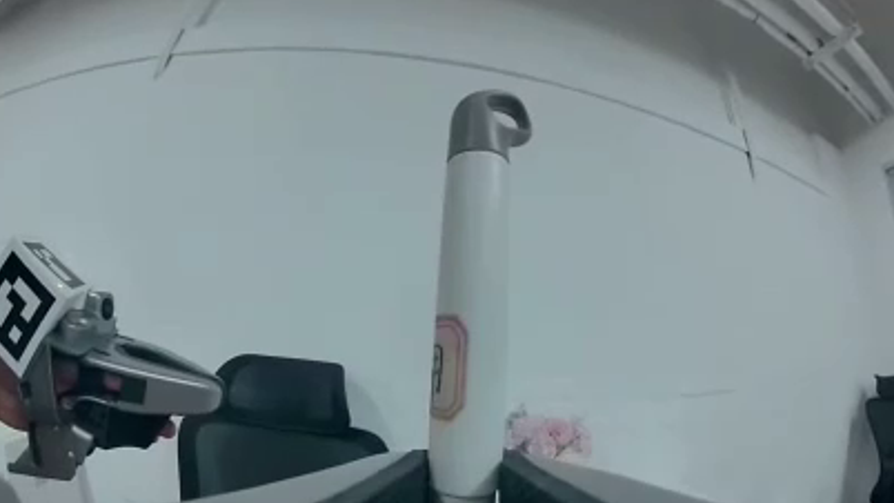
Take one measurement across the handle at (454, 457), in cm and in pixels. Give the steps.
Actual size ≈ 2.1 cm
Opposite edges: (428, 455), (499, 461)
Size in the image = √((499 - 428)² + (461 - 455)²) = 71 px
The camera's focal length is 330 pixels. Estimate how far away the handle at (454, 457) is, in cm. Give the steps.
Depth = focal length × actual size / size in the image = 330 × 2.1 / 71 = 9.8 cm
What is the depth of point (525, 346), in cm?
93.1
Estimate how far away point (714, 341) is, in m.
1.07
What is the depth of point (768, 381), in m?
1.11
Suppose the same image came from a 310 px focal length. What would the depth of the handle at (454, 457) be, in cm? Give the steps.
Depth = focal length × actual size / size in the image = 310 × 2.1 / 71 = 9.2 cm
